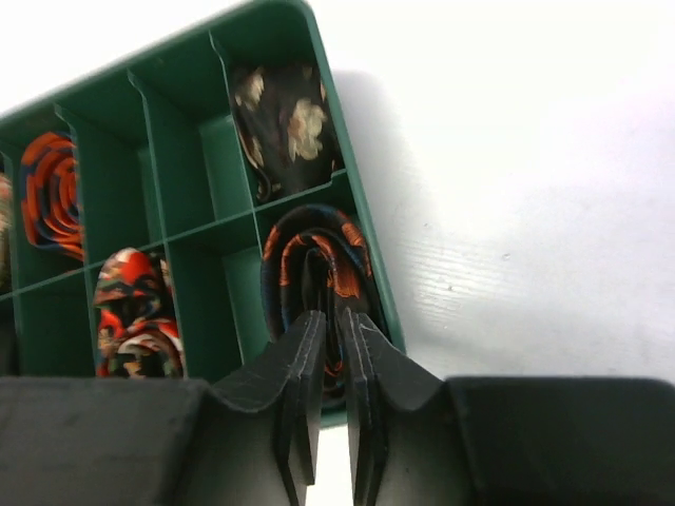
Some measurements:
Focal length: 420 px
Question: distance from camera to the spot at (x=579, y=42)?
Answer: ~10.3in

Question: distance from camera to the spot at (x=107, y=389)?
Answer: ~1.3in

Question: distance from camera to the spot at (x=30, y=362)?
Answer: ~10.2in

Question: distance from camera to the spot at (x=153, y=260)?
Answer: ~9.9in

